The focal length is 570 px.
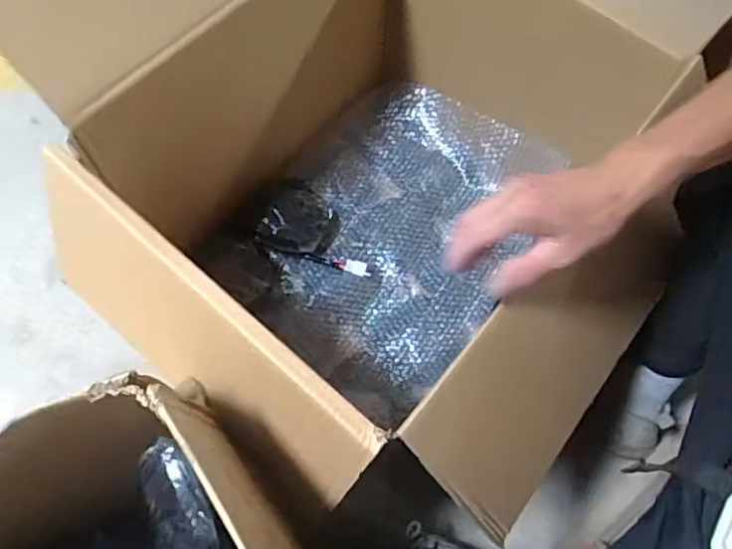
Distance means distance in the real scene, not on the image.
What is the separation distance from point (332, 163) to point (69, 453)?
55.3cm

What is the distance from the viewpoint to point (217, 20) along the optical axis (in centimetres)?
65.4

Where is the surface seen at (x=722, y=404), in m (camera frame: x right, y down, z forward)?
(0.327, 0.119, 0.527)

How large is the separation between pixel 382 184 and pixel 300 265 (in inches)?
7.66

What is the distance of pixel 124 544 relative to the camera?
68.7 cm

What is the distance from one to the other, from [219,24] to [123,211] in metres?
0.27

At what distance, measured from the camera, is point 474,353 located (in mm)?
469

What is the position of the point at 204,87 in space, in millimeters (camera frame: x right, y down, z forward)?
(-199, -230, 705)

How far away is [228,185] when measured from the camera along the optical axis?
0.81 metres

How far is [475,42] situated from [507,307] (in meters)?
0.55

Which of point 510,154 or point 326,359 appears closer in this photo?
point 326,359

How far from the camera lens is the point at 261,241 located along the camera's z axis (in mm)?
844

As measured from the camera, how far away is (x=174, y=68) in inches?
25.33

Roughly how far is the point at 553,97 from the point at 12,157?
35.35 inches

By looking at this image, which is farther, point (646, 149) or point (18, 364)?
point (18, 364)

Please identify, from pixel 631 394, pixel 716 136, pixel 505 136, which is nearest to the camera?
pixel 716 136

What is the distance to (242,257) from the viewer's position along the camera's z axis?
2.712 feet

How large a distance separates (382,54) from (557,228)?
0.58 metres

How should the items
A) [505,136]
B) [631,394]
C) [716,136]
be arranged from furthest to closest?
[505,136] > [631,394] > [716,136]

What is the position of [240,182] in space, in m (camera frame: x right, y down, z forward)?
(-0.182, -0.133, 0.830)

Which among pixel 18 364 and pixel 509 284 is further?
pixel 18 364

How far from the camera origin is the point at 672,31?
67.0 cm

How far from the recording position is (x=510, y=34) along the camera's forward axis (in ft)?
2.78
